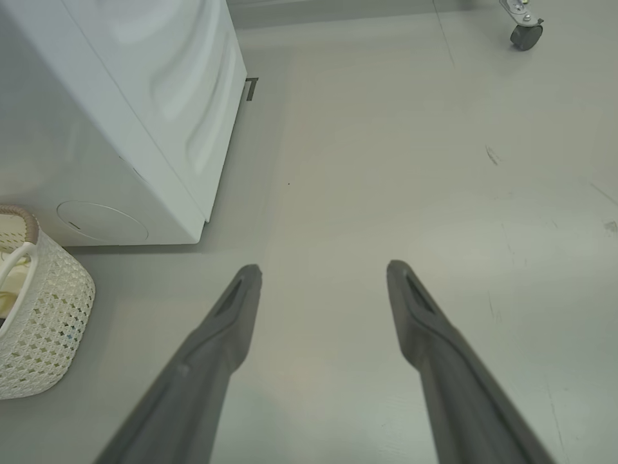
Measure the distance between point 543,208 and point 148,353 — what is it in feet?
1.984

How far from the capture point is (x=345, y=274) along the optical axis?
0.446 meters

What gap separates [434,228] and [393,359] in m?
0.203

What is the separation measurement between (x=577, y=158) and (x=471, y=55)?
331mm

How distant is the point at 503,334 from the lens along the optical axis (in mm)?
378

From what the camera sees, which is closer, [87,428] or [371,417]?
[371,417]

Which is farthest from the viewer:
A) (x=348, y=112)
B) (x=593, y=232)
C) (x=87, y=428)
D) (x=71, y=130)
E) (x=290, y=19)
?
(x=290, y=19)

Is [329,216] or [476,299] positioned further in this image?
[329,216]

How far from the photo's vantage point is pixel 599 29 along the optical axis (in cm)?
67.5

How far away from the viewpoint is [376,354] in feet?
1.264

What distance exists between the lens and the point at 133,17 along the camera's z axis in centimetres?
33.4

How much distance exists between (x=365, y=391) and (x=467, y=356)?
1.102 ft

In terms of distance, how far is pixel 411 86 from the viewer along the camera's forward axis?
0.643 m

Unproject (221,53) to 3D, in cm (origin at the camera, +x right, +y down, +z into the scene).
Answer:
(-15.0, -31.0, 55.2)

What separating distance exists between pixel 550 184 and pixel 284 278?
44.7cm

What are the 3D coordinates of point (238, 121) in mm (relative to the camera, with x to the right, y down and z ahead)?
(-141, -224, 647)

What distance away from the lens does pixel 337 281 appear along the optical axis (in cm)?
44.1

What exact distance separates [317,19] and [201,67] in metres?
0.494

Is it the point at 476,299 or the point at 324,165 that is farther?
the point at 324,165

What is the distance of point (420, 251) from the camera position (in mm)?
451

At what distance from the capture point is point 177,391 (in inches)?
2.50

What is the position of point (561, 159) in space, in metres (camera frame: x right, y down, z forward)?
(0.429, -0.123, 0.505)

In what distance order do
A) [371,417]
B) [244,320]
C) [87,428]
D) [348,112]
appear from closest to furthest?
[244,320], [371,417], [87,428], [348,112]
